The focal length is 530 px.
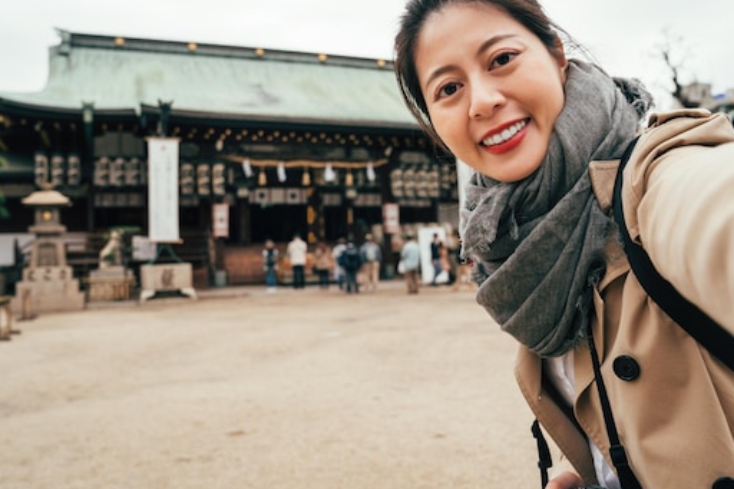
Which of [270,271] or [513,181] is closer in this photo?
[513,181]

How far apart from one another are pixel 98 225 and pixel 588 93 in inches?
677

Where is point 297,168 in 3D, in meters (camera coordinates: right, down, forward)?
(-2.29, -2.51, 17.33)

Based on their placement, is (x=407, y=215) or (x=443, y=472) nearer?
(x=443, y=472)

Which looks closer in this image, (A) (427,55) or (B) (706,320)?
(B) (706,320)

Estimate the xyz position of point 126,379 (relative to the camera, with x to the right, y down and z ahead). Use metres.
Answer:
(-2.42, 1.35, 5.33)

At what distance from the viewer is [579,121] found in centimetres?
103

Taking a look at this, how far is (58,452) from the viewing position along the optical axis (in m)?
3.39

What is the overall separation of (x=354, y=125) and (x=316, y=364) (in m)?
11.0

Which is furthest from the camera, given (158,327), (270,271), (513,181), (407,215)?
(407,215)

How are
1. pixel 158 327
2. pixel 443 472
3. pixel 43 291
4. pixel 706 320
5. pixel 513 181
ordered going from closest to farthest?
1. pixel 706 320
2. pixel 513 181
3. pixel 443 472
4. pixel 158 327
5. pixel 43 291

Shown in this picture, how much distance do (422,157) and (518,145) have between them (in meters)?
17.1

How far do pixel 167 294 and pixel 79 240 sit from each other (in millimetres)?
4347

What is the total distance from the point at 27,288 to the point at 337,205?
9.76 meters

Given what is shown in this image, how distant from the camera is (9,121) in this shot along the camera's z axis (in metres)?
13.9

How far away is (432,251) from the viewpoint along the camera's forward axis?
14.8m

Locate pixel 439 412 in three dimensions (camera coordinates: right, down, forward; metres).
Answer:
(0.54, 1.24, 3.95)

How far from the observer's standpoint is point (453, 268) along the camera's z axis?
16.1 m

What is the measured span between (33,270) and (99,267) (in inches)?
121

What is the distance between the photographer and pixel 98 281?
13100 mm

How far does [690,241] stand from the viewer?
50 cm

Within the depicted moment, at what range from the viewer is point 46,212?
12368mm

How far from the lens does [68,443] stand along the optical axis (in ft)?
11.6
